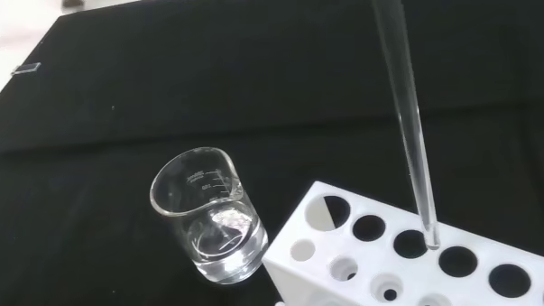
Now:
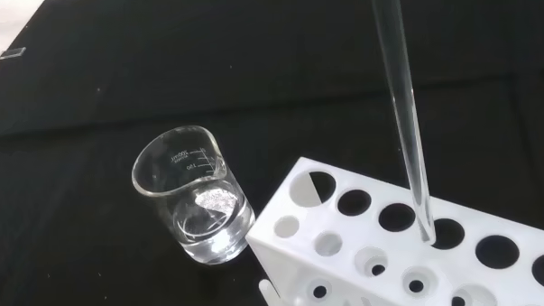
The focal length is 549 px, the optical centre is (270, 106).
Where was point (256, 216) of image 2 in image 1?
[270, 237]
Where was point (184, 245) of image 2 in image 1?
[197, 264]
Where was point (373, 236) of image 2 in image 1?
[388, 262]
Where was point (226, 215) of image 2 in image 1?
[240, 235]
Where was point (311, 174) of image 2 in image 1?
[326, 198]
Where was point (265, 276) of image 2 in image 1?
[280, 298]
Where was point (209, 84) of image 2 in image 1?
[222, 104]
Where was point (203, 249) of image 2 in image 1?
[216, 268]
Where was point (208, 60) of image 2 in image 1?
[221, 81]
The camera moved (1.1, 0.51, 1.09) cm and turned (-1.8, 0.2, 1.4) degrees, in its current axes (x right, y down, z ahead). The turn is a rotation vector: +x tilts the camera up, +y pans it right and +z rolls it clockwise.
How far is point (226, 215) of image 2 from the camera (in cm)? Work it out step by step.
In image 1: (240, 235)
Lens distortion: small
Corrected for the turn = (240, 235) rotated by (1.8, -0.2, -1.4) degrees = (241, 218)
Shift in x = 241 - 226 = 15 px
Pixels from centre = 241 - 270 = -29 px
Depth = (focal length × move right - pixels from centre × move ahead) / shift = (549 × 1.1 - (-29) × 1.09) / 15 = (603.9 - (-31.61)) / 15 = 635.51 / 15 = 42.4 cm
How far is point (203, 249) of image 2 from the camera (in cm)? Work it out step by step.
In image 1: (216, 268)
Lens distortion: small
Corrected for the turn = (216, 268) rotated by (1.8, -0.2, -1.4) degrees = (218, 251)
Shift in x = 218 - 203 = 15 px
Pixels from centre = 218 - 270 = -52 px
Depth = (focal length × move right - pixels from centre × move ahead) / shift = (549 × 1.1 - (-52) × 1.09) / 15 = (603.9 - (-56.68)) / 15 = 660.58 / 15 = 44.0 cm
